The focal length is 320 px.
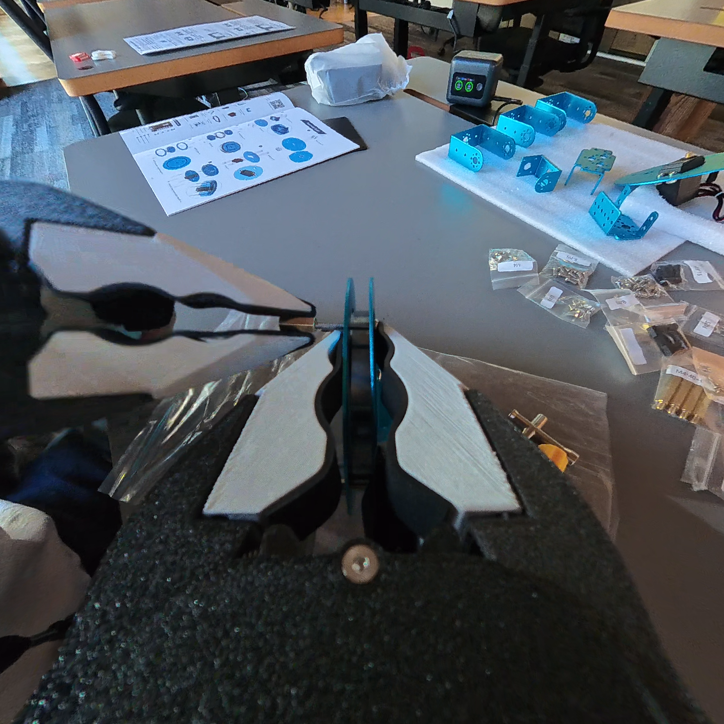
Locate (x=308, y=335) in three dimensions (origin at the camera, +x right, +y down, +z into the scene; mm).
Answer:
(-23, -11, 134)

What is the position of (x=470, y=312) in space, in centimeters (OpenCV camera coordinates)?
(9.7, -4.4, 27.9)

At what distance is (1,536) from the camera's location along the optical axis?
23.4cm

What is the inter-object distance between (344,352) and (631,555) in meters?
0.198

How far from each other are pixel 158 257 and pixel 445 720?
14.5 centimetres

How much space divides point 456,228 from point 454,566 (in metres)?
0.360

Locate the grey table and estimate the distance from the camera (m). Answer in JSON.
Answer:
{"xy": [395, 230], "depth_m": 0.353}

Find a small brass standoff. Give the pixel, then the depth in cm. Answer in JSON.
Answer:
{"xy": [301, 324], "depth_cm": 13.3}

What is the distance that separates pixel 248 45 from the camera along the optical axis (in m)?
0.846

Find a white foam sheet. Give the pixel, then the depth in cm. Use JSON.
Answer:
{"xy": [557, 218], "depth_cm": 34.4}

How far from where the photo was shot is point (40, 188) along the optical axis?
0.115m

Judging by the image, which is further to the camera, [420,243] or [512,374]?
[420,243]

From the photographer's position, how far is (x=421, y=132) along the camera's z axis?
494 millimetres

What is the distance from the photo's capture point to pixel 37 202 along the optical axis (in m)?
0.114

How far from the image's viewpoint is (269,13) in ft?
3.583

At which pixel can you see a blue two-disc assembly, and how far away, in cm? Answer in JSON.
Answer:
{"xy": [348, 301], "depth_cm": 13.1}

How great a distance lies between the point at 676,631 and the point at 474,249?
30.5 cm

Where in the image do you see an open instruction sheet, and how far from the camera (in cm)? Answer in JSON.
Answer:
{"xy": [240, 149], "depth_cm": 47.9}

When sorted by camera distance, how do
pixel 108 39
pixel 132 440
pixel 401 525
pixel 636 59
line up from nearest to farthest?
pixel 401 525 < pixel 132 440 < pixel 108 39 < pixel 636 59

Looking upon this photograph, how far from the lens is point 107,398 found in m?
0.119

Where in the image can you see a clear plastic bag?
(557,393)

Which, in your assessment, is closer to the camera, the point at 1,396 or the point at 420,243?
the point at 1,396

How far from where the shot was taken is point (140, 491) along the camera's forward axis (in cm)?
20.6
